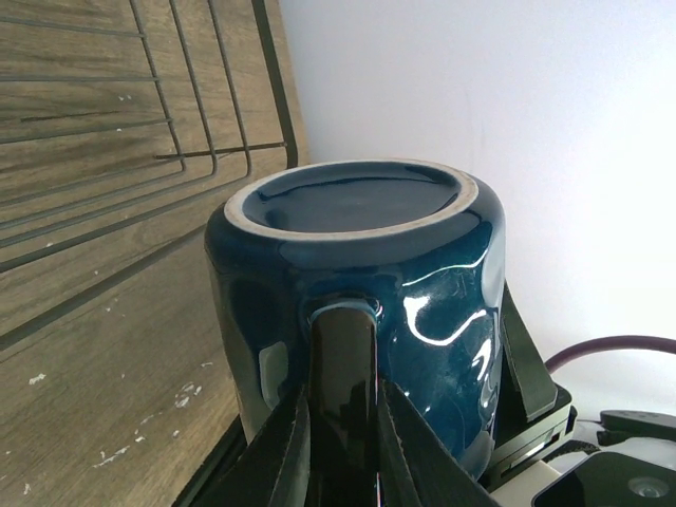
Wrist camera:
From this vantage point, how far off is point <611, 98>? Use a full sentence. The estimated depth of point <611, 98> from the camera is 54.6cm.
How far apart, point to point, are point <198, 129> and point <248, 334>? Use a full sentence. The 3D distance between point <198, 129> and point <248, 334> comes to 34.5cm.
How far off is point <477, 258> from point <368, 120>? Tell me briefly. Straight-line distance, point <368, 120> to point <477, 258>: 58.9cm.
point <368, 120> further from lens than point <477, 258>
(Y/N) Y
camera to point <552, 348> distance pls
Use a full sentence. Point <552, 348> is at a depth of 69.5cm.
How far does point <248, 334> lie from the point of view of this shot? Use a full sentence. The distance from the camera to point <248, 334> is 10.0cm.
